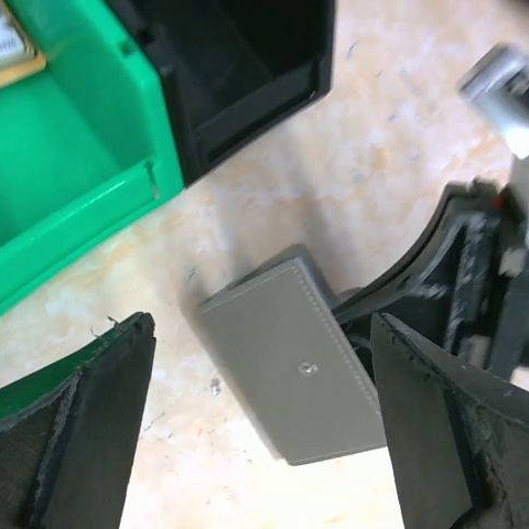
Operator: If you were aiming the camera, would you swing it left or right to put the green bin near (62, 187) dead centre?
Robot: Left.
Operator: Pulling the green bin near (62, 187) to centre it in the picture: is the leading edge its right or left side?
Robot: Right.
